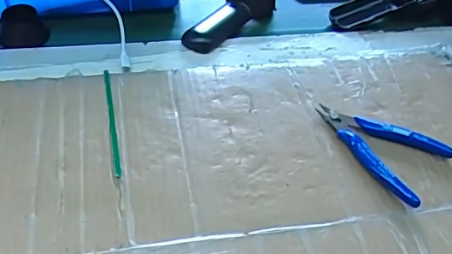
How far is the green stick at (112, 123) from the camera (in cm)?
45.1
